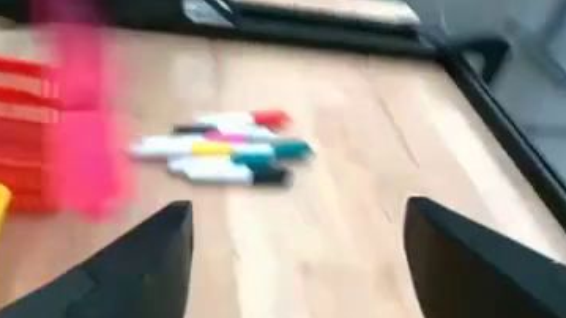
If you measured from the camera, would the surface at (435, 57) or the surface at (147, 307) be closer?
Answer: surface at (147, 307)
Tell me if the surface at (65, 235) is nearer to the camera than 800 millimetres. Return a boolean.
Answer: true
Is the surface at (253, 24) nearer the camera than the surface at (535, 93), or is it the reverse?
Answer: surface at (253, 24)
